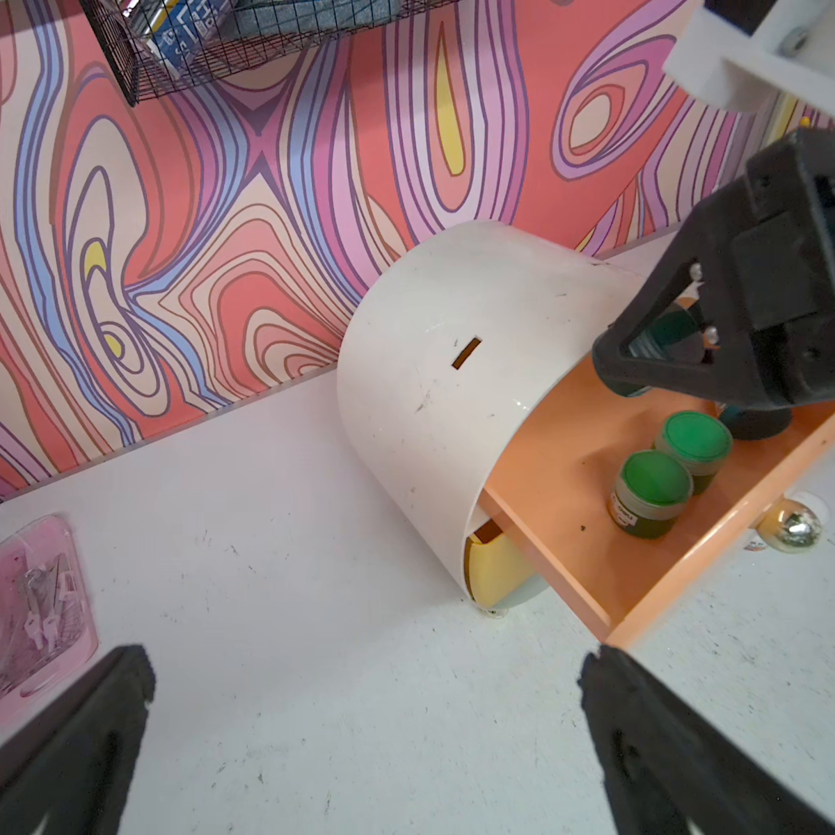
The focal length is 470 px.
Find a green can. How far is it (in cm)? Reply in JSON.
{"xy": [654, 485], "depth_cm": 24.0}
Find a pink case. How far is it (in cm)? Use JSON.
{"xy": [19, 668], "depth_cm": 45.3}
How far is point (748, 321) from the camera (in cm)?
15.1
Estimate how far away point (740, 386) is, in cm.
15.4
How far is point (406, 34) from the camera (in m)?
0.500
